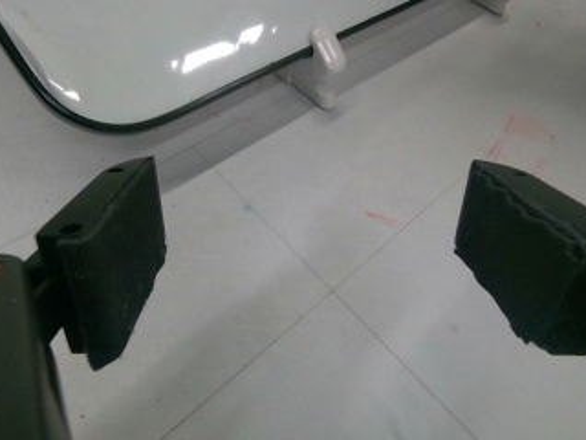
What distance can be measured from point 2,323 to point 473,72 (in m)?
0.260

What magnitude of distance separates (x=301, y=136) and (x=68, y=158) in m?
0.106

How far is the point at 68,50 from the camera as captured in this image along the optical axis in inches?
5.25

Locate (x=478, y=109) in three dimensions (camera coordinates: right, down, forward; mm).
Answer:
(104, -62, 223)

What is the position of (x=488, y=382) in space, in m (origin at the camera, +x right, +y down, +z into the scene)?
(0.069, 0.058, 0.141)

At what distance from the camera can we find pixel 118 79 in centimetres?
14.2

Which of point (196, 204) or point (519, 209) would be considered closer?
point (519, 209)

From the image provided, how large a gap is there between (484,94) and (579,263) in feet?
0.618

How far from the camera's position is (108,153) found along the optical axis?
0.178 meters

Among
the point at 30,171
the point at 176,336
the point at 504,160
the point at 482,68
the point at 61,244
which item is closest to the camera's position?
the point at 61,244

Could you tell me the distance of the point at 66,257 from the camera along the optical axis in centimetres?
6.9

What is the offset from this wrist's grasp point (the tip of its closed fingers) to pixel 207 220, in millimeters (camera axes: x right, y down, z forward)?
(-38, 5, 56)

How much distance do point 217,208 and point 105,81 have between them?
63mm

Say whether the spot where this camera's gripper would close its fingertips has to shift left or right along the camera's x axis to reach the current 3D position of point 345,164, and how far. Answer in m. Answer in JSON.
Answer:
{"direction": "right", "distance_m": 0.021}

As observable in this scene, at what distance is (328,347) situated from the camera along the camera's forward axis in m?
0.141

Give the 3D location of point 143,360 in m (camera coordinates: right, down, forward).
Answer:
(-0.050, 0.047, 0.132)

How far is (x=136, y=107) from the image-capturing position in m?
0.146

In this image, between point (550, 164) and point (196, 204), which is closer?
point (196, 204)

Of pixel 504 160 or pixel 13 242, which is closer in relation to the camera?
pixel 13 242

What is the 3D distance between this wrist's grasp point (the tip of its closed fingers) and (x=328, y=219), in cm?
6.5

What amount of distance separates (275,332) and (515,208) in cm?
9.0

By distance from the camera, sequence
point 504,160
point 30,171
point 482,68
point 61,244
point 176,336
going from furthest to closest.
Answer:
point 482,68 → point 504,160 → point 30,171 → point 176,336 → point 61,244

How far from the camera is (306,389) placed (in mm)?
133

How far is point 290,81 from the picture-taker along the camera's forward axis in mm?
215

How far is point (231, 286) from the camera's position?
15.0cm

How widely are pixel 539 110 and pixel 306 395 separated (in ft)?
0.680

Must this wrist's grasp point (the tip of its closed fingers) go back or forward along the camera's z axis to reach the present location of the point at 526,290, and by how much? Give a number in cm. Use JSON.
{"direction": "back", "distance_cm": 2.5}
